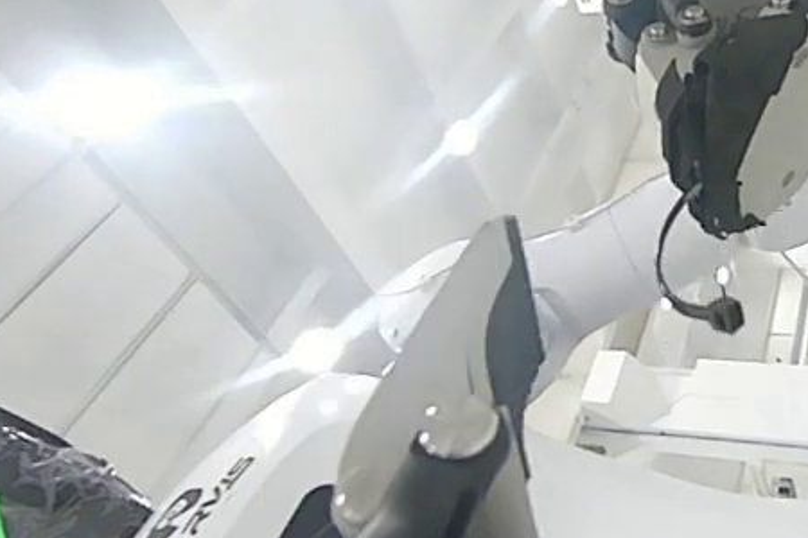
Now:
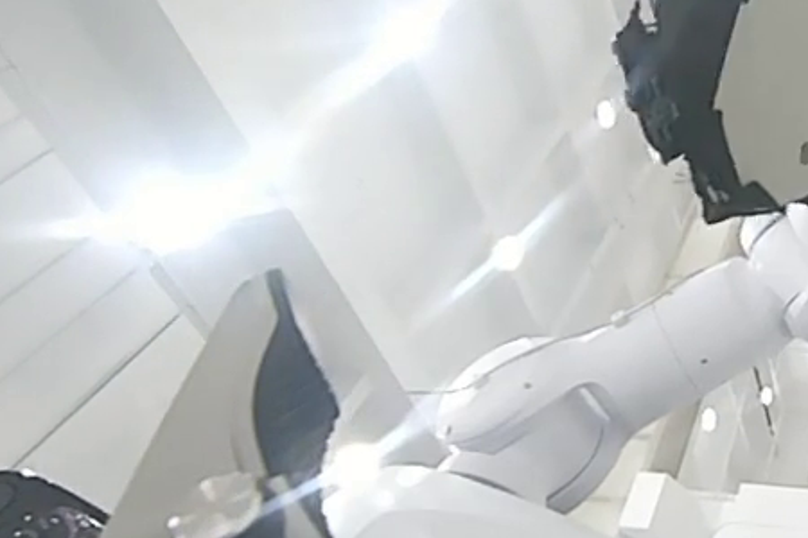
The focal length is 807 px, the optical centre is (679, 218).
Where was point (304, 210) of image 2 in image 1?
[246, 97]
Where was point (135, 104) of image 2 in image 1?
out of view
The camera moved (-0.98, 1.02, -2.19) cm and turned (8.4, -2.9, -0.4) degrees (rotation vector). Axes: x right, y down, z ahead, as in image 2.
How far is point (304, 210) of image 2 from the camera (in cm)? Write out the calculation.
Match in image 1: (246, 97)
Lens distortion: small
With the camera's turn undone = (246, 97) rotated by (-8.4, 2.9, 0.4) degrees = (302, 215)
Disparity in y = 215 − 210 = 5 px, too small to triangulate
Depth by eye ≈ 483.7 cm
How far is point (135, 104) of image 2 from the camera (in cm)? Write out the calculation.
Match in image 1: out of view, so can't triangulate
Depth by eye ≈ 412.6 cm
